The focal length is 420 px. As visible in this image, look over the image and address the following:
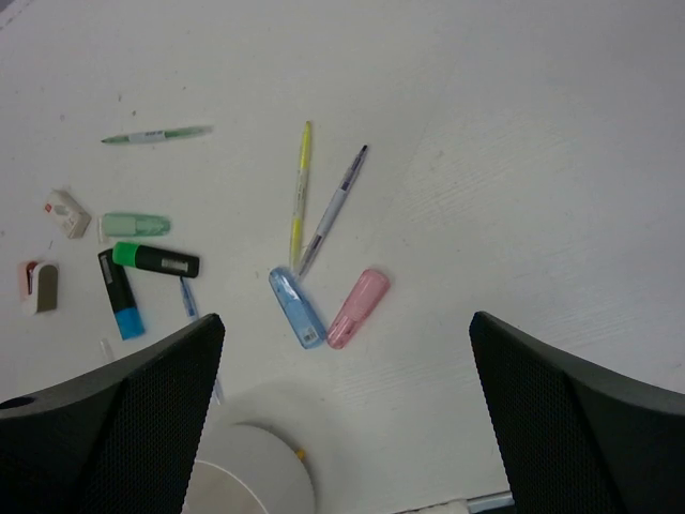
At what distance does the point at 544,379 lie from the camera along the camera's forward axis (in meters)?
0.096

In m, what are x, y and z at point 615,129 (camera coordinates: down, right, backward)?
(-0.105, 0.206, -0.324)

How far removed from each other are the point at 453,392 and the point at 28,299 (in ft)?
1.654

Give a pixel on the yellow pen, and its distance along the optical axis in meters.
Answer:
(301, 194), 0.408 meters

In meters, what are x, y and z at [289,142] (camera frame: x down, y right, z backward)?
(-0.118, -0.060, -0.411)

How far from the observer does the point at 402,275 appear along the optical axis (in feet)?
1.264

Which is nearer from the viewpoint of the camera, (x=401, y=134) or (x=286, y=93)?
(x=401, y=134)

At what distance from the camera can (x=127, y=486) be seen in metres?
0.088

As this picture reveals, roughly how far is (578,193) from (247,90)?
1.052 ft

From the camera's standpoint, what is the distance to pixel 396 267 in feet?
1.268

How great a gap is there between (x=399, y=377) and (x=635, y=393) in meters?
0.325

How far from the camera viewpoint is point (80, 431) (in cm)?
7.3

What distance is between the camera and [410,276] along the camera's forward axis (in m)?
0.383

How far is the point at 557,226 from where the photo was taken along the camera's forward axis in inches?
13.48

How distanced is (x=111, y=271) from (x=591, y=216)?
48.8 cm

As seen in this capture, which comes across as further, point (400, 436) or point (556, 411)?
point (400, 436)

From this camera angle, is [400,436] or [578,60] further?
[400,436]

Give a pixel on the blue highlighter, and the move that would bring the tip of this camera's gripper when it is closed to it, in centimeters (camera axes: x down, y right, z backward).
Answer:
(297, 306), offset (2.4, -5.1, -25.9)

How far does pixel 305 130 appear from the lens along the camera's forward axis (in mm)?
401
